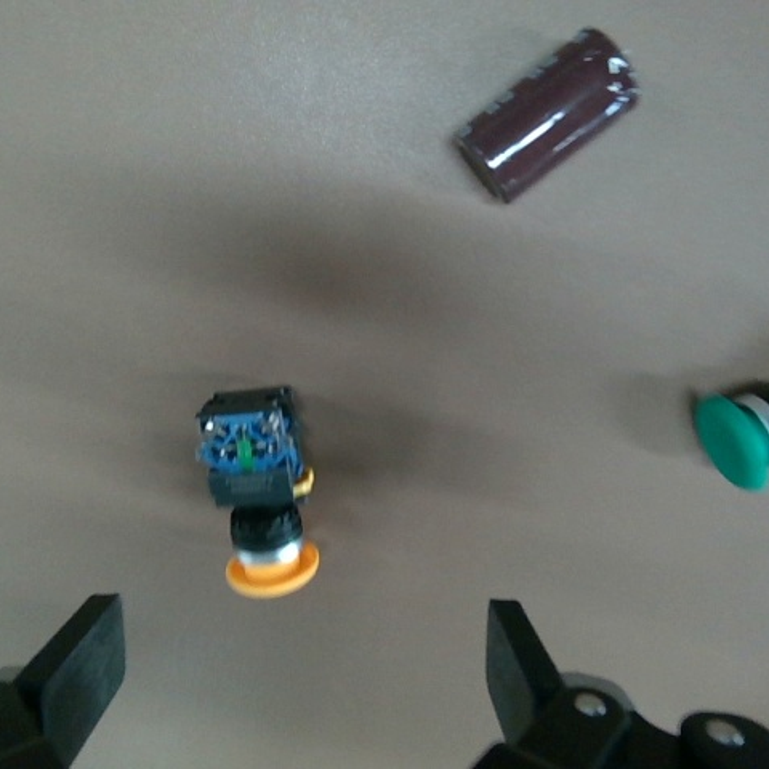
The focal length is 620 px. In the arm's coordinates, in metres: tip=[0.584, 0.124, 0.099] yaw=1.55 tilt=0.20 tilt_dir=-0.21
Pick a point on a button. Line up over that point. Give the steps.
Button: at (258, 497)
Going straight down, the gripper lands at: (332, 453)
Error right in the image ≈ -0.027 m
Error up in the image ≈ -0.007 m
Image right, in the arm's axes = (cos(yaw), sin(yaw)) = (cos(1.55), sin(1.55)) = (0.021, 1.000)
Image up, in the arm's axes = (-sin(yaw), cos(yaw)) = (-1.000, 0.021)
Move = error right × image right + error up × image up = -0.027 × (0.021, 1.000) + (-0.007) × (-1.000, 0.021) = (0.006, -0.027) m
New position = tip + move = (0.584, 0.124) + (0.006, -0.027) = (0.590, 0.097) m
Length of the move = √(0.006² + (-0.027)²) = 0.028 m
Lined up to begin with (within 0.02 m)? 0.028 ≥ 0.02, so no
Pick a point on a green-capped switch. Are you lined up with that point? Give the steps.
Green-capped switch: at (758, 431)
Going straight down, the gripper lands at: (332, 453)
Error right in the image ≈ 0.158 m
Error up in the image ≈ 0.020 m
Image right, in the arm's axes = (cos(yaw), sin(yaw)) = (cos(1.55), sin(1.55)) = (0.021, 1.000)
Image up, in the arm's axes = (-sin(yaw), cos(yaw)) = (-1.000, 0.021)
Move = error right × image right + error up × image up = 0.158 × (0.021, 1.000) + 0.020 × (-1.000, 0.021) = (-0.017, 0.158) m
New position = tip + move = (0.584, 0.124) + (-0.017, 0.158) = (0.567, 0.282) m
Length of the move = √((-0.017)² + 0.158²) = 0.159 m
Lined up (within 0.02 m)? 0.159 ≥ 0.02, so no
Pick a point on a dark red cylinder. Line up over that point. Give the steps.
Dark red cylinder: at (548, 114)
Going straight down, the gripper lands at: (332, 453)
Error right in the image ≈ 0.072 m
Error up in the image ≈ 0.129 m
Image right, in the arm's axes = (cos(yaw), sin(yaw)) = (cos(1.55), sin(1.55)) = (0.021, 1.000)
Image up, in the arm's axes = (-sin(yaw), cos(yaw)) = (-1.000, 0.021)
Move = error right × image right + error up × image up = 0.072 × (0.021, 1.000) + 0.129 × (-1.000, 0.021) = (-0.127, 0.075) m
New position = tip + move = (0.584, 0.124) + (-0.127, 0.075) = (0.457, 0.199) m
Length of the move = √((-0.127)² + 0.075²) = 0.147 m
Lined up to begin with (within 0.02 m)? 0.147 ≥ 0.02, so no
